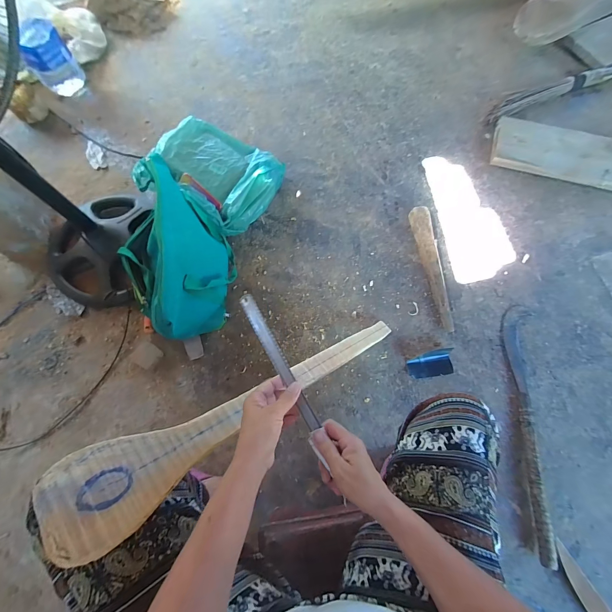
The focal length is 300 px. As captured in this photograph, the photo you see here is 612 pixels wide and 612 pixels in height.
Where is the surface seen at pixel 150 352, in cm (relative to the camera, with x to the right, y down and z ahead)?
(-44.2, 13.1, 85.3)

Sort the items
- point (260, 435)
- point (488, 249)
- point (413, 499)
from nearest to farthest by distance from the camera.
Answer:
point (260, 435), point (413, 499), point (488, 249)

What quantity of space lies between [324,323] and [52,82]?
139.9 cm

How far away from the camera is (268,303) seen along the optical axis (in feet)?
3.000

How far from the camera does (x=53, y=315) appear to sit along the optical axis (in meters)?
0.899

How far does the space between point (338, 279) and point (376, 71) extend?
39.54 inches

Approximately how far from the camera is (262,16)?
1.414 metres

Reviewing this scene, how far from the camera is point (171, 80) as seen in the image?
124.0 cm

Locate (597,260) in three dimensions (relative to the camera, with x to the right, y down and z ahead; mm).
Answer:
(955, -148, 986)

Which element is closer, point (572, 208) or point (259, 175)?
point (259, 175)

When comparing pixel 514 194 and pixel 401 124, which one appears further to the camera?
pixel 401 124

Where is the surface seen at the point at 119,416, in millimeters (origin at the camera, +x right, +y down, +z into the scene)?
(-507, 301, 816)

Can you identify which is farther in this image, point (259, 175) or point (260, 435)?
point (259, 175)

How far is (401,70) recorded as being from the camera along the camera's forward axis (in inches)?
50.91

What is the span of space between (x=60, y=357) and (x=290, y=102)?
121.7 cm

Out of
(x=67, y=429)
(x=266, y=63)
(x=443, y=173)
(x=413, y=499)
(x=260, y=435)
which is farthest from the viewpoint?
(x=266, y=63)

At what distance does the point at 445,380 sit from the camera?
2.774 feet

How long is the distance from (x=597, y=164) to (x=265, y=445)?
4.792 ft

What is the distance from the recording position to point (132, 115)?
1.186 meters

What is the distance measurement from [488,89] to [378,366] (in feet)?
4.204

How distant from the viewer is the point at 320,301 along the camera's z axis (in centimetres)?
92.1

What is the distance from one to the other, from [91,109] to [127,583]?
1534 mm

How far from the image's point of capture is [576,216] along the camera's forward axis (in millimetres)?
1047
